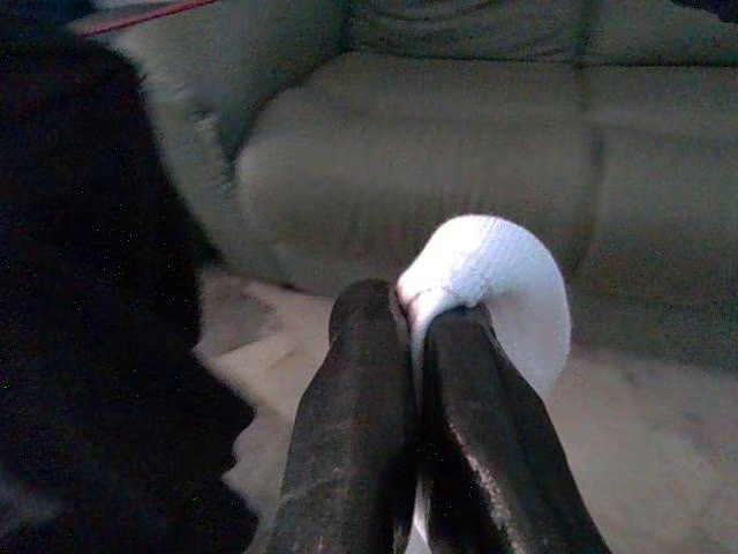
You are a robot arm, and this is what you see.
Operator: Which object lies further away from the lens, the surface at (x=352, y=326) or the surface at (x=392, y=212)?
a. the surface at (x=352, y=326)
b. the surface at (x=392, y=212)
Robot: b
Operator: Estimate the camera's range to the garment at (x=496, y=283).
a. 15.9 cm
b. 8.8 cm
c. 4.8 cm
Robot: b
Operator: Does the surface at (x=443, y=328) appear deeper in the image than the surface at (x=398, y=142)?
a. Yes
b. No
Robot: b
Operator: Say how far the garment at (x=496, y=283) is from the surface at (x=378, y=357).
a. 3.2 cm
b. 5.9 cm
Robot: a
